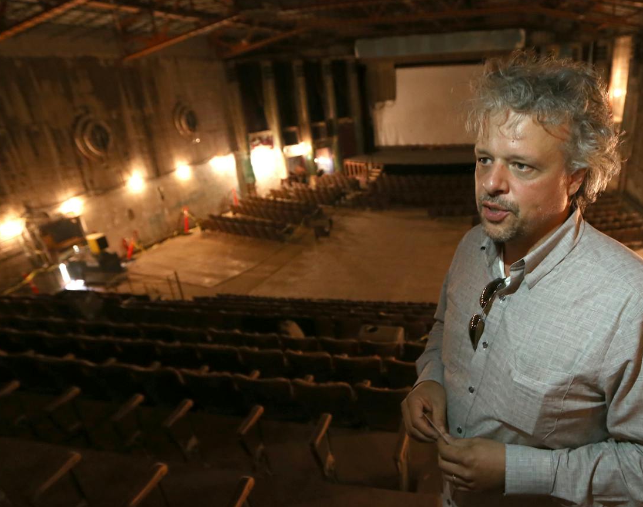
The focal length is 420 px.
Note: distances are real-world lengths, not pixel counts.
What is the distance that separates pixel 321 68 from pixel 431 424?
72.6ft

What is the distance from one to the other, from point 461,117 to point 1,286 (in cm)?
1212

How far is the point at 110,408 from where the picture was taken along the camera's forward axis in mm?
3616

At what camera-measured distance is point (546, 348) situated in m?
1.05

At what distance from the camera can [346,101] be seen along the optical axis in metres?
22.7

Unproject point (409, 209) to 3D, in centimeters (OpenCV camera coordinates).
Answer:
(325, -162, 1536)

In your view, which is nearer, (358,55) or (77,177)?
(77,177)

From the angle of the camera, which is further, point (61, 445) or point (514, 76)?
point (61, 445)

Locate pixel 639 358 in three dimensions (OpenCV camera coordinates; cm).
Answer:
(74, 24, 94)

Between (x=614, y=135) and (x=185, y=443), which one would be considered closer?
(x=614, y=135)

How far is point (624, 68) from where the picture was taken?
47.1 ft

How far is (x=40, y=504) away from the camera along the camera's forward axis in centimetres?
205

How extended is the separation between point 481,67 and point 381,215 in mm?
13996

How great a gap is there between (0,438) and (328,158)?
20173 millimetres

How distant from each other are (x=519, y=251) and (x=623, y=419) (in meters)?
0.50

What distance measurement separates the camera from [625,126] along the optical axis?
13.9m

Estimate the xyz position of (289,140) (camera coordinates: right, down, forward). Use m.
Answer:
(-1.51, -5.45, 20.53)

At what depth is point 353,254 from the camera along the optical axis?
11.6 meters

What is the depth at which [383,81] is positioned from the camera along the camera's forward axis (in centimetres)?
2296

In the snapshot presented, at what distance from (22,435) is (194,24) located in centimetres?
1536

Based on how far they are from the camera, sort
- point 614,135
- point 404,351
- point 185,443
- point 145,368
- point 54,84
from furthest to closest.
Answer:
point 54,84
point 404,351
point 145,368
point 185,443
point 614,135

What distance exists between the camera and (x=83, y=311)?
22.8ft

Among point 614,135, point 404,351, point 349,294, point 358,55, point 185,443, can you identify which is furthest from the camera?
point 358,55
